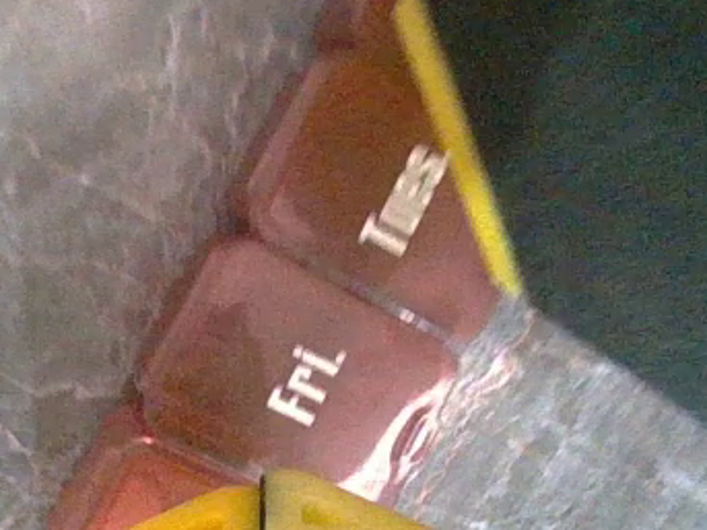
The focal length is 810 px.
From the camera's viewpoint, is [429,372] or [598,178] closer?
[598,178]

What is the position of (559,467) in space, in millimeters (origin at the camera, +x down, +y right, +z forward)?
(36, 37, 154)

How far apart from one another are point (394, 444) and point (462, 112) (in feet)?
0.179

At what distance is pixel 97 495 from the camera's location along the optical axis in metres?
0.105

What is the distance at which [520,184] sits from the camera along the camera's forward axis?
75 mm

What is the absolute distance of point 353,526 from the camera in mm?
76

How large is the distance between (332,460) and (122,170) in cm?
5.2

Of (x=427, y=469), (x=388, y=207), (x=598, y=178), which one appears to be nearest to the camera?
(x=598, y=178)

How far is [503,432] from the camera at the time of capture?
0.149 m

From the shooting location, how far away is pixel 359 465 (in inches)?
4.45

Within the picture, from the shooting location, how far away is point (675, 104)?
0.184ft

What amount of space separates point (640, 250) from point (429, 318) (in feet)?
0.155

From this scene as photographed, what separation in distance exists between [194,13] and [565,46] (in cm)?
7.4

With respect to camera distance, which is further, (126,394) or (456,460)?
(456,460)

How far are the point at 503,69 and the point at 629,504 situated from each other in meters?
0.118

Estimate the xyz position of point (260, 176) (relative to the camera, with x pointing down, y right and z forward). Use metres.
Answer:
(-0.012, -0.012, 0.107)

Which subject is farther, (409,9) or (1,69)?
(1,69)

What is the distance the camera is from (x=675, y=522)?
16.6 cm

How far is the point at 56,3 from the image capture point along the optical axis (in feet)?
0.365

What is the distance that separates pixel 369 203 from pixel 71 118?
46 mm

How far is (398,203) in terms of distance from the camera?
10.8 cm

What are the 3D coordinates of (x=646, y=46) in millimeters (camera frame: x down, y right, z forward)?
(-14, 19, 55)

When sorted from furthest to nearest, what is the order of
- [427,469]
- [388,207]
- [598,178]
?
1. [427,469]
2. [388,207]
3. [598,178]
